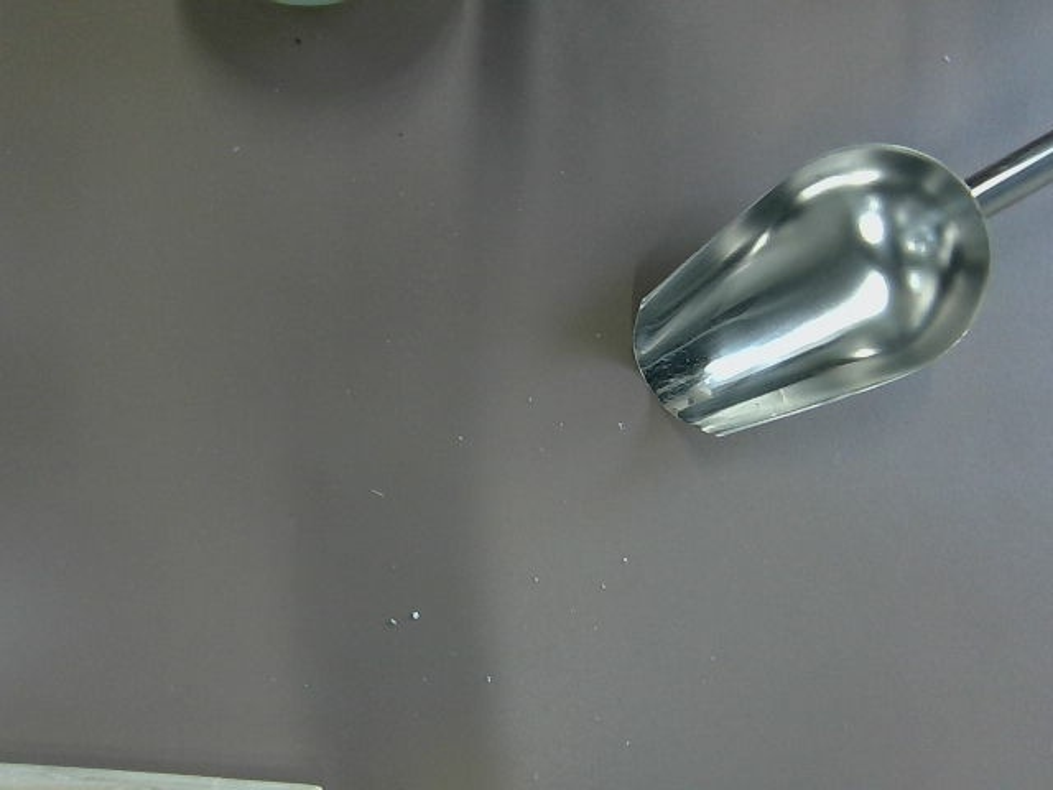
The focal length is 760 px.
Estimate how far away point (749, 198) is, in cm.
35.0
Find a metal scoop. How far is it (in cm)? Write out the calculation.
Position in the image: (823, 288)
Opposite edges: (813, 163), (893, 381)
Span in the image = sqrt((893 - 813)^2 + (381 - 163)^2) = 232 px
Actual span ≈ 9.8 cm
Distance from the camera = focal length * actual span / span in the image = 760 * 9.8 / 232 = 32.1 cm
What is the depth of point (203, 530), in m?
0.361
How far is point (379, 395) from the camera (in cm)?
35.7
